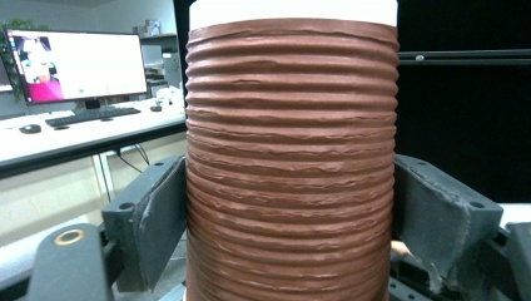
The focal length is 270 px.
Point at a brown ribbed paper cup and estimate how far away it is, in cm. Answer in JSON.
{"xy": [292, 85], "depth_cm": 6.1}
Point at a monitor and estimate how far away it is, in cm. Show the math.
Position in the image: (77, 65)
Edge pixels: (76, 33), (76, 99)
Span in the image = 99 - 33 = 66 px
Physical span ≈ 34.4 cm
Distance from the camera = focal length · physical span / span in the image = 270 · 34.4 / 66 = 140.7 cm
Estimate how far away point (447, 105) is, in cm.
81.9
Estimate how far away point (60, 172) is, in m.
1.203
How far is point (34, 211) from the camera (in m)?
1.166
